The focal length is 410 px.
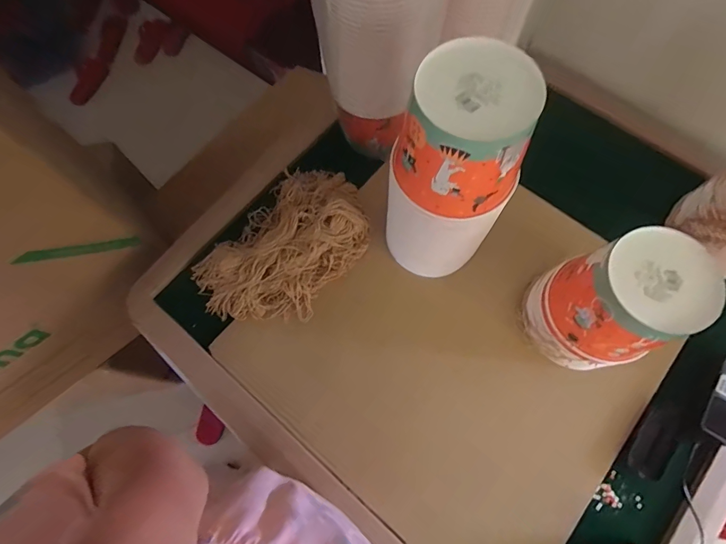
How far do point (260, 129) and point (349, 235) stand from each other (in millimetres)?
730

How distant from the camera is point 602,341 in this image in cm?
52.8

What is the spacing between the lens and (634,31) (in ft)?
2.28

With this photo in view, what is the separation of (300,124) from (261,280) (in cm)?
76.8

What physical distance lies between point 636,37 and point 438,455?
2.686 feet

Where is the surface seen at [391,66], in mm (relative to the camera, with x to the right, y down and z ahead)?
(39, -280, 554)

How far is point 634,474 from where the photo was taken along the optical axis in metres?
0.60

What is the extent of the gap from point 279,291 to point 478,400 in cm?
42.2

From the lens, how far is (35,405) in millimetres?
918

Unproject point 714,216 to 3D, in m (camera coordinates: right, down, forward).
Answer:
(0.557, -0.088, 0.645)

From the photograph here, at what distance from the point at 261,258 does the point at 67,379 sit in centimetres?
60.3

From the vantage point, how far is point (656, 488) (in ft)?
1.96

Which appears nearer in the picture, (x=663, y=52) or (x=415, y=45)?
(x=415, y=45)

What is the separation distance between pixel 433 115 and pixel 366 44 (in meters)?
0.22

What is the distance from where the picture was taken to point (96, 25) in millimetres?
1829

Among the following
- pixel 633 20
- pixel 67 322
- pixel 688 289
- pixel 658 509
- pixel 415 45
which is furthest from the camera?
pixel 67 322

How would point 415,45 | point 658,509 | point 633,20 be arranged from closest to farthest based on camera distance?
point 415,45
point 658,509
point 633,20

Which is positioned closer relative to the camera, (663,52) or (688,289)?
(688,289)

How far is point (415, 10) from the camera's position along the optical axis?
49.0cm

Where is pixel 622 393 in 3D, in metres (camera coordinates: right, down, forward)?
(0.412, 0.193, 0.646)

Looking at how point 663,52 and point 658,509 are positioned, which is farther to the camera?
point 663,52

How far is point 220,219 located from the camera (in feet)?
2.46

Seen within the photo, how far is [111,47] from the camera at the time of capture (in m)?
1.81
